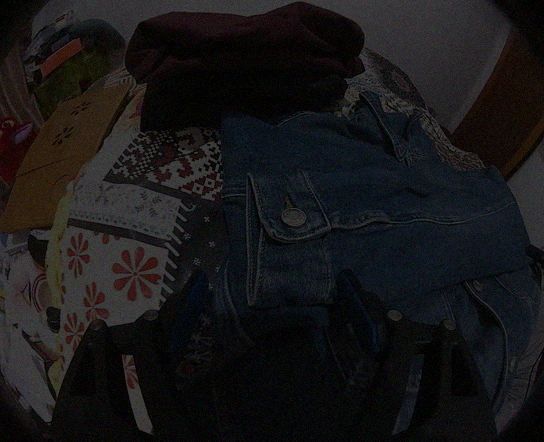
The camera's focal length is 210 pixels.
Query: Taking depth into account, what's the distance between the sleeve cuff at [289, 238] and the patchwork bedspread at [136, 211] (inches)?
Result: About 4.9 inches apart.
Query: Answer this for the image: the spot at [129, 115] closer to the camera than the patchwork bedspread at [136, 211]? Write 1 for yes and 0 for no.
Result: 0
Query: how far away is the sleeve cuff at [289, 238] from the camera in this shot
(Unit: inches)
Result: Estimated at 5.0 inches.
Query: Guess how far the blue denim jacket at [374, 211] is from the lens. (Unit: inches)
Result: It's about 6.2 inches away.
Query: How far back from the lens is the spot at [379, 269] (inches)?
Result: The camera is 5.3 inches from the spot at [379, 269].
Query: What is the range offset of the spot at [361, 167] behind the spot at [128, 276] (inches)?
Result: 3.1 inches farther.
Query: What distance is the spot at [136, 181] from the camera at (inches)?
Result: 6.1 inches, roughly.
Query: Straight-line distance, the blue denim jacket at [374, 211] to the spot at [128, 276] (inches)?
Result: About 7.9 inches, straight-line.
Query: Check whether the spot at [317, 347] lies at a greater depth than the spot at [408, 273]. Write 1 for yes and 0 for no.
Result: 0
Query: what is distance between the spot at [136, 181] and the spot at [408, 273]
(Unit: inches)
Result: About 9.5 inches.
